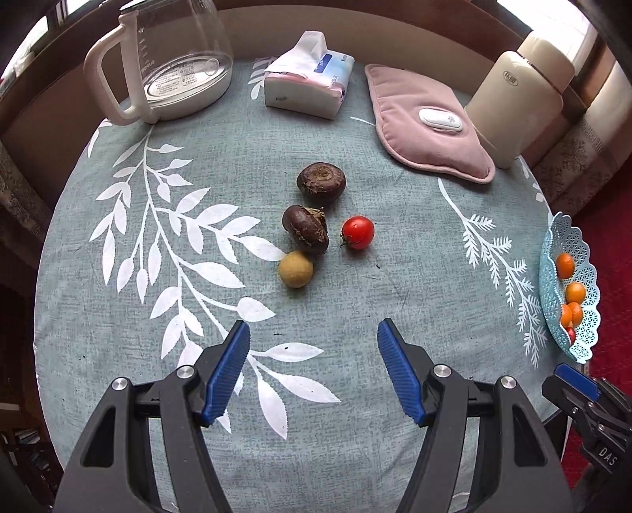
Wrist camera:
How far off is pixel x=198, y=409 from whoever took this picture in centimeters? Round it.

6 cm

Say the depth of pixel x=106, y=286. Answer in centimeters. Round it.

16 cm

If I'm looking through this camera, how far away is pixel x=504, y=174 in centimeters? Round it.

28 cm

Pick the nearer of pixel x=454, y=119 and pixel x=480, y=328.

pixel x=480, y=328

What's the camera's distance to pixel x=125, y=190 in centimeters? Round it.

19 cm

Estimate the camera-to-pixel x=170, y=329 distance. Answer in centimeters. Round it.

16 cm

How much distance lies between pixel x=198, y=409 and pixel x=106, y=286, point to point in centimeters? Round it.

19 cm

